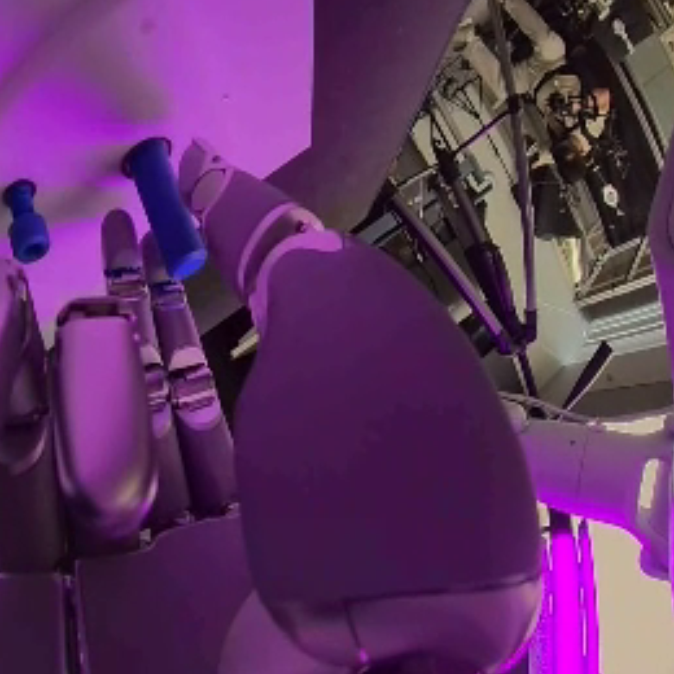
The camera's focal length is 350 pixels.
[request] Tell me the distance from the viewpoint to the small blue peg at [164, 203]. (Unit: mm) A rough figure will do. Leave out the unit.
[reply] 109
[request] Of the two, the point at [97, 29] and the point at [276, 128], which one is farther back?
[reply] point at [276, 128]
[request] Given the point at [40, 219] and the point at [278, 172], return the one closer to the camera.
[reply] point at [40, 219]
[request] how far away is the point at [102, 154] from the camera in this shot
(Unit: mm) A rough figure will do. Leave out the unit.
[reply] 99
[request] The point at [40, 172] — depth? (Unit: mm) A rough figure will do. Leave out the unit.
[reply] 81
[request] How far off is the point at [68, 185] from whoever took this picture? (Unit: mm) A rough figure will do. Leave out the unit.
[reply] 97
